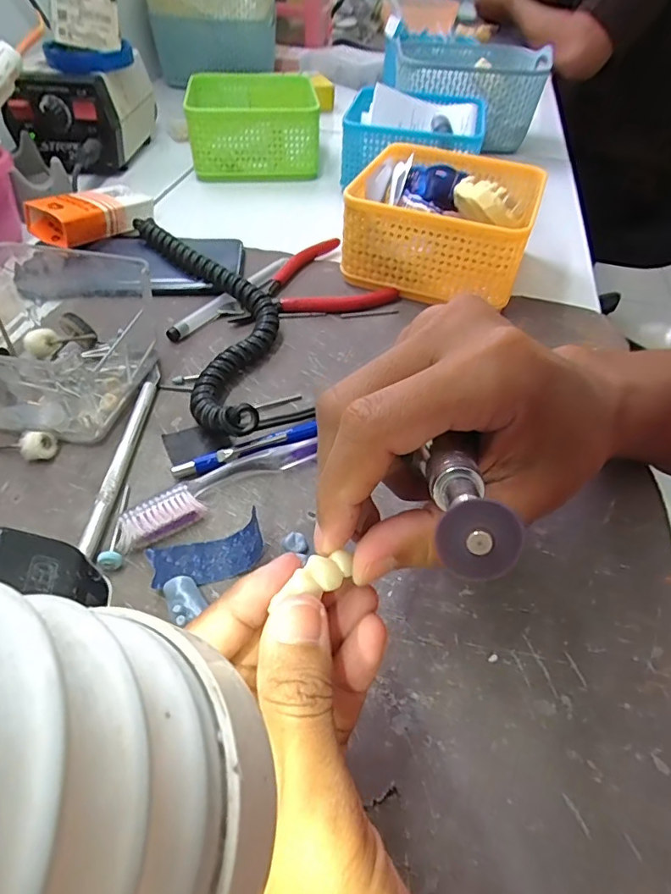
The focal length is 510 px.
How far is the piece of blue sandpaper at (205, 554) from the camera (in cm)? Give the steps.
Edge pixels: (151, 581), (262, 537)
Real size across the line of sight ≈ 5.4 cm
Size in pixels = √((262 - 151)² + (581 - 537)²) = 119 px
Distance = focal length · real size / size in pixels = 510 · 5.4 / 119 = 23.1 cm
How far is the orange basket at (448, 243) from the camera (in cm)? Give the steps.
Edge pixels: (342, 195), (534, 227)
Real size across the line of sight ≈ 15.3 cm
Size in pixels = √((534 - 342)² + (227 - 195)²) = 195 px
Distance = focal length · real size / size in pixels = 510 · 15.3 / 195 = 40.0 cm
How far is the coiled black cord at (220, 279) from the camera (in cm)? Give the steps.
Edge pixels: (150, 218), (217, 434)
Real size across the line of sight ≈ 15.1 cm
Size in pixels = √((217 - 150)² + (434 - 218)²) = 226 px
Distance = focal length · real size / size in pixels = 510 · 15.1 / 226 = 34.1 cm
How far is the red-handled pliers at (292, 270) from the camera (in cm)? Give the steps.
Edge pixels: (231, 309), (399, 294)
Real size across the line of sight ≈ 12.5 cm
Size in pixels = √((399 - 231)² + (309 - 294)²) = 169 px
Distance = focal length · real size / size in pixels = 510 · 12.5 / 169 = 37.7 cm
